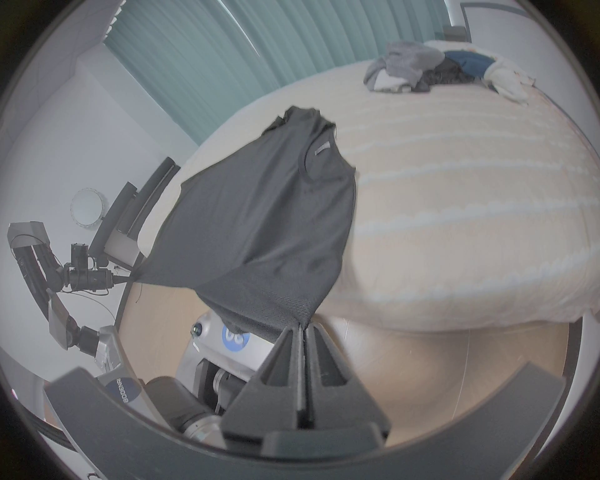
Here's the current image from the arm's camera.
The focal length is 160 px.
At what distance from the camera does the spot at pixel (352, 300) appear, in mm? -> 164
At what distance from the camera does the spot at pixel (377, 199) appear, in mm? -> 177
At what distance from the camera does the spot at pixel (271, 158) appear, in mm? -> 302
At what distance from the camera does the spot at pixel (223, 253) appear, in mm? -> 242
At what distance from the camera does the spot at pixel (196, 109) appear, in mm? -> 1538
